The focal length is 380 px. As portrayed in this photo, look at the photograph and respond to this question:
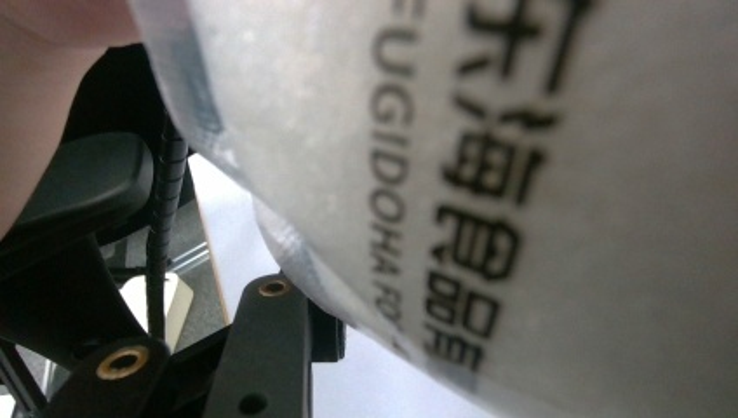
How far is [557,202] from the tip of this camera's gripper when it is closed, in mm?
71

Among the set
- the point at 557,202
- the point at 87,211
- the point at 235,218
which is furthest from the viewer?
the point at 235,218

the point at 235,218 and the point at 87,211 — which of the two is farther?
the point at 235,218

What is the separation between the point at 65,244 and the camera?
0.21 m

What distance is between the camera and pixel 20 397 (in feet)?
2.97

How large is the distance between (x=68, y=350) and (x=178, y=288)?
86.3 cm

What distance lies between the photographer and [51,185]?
0.22 metres

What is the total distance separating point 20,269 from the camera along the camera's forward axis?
211 millimetres

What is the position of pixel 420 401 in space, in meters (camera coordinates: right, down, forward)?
(0.025, 0.093, 0.181)

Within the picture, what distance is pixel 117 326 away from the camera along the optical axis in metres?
0.30

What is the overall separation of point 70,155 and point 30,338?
141 millimetres

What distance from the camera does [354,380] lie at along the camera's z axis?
197mm

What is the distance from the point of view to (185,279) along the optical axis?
119.3 centimetres

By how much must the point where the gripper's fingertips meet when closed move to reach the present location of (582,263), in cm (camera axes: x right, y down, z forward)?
(1.7, 0.0, -6.7)

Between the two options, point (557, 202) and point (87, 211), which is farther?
point (87, 211)

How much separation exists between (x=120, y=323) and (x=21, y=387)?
37.34 inches

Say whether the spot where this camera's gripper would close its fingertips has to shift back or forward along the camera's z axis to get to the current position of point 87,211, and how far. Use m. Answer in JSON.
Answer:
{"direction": "forward", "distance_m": 0.095}

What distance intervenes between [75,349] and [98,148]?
0.17m

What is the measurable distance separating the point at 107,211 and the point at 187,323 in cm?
100.9

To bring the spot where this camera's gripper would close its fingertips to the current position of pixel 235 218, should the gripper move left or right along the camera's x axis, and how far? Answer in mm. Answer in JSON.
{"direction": "left", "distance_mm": 114}

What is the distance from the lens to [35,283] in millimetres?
243

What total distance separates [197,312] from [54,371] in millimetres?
377

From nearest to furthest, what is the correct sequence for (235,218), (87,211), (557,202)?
1. (557,202)
2. (87,211)
3. (235,218)

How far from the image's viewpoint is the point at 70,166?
231 millimetres

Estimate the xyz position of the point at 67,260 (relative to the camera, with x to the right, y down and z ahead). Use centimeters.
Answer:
(-19.7, 3.4, 24.5)

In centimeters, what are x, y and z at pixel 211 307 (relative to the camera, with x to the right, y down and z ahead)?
(-45.8, 28.9, 110.1)

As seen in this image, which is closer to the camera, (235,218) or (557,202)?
(557,202)
